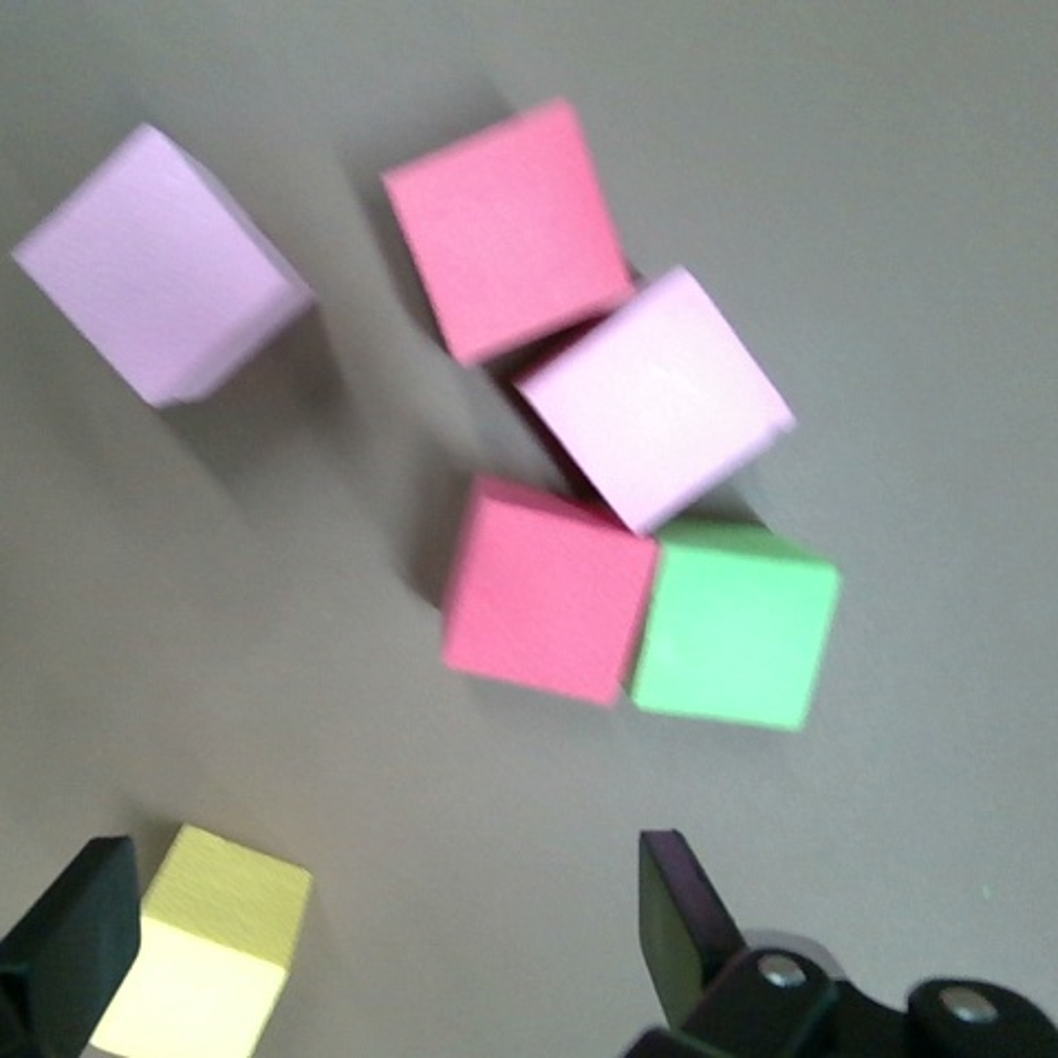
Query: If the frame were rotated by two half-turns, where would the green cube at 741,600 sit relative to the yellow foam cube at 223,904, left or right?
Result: right
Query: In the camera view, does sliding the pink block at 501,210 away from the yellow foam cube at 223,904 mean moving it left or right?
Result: right
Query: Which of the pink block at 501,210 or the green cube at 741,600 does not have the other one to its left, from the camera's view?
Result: the pink block
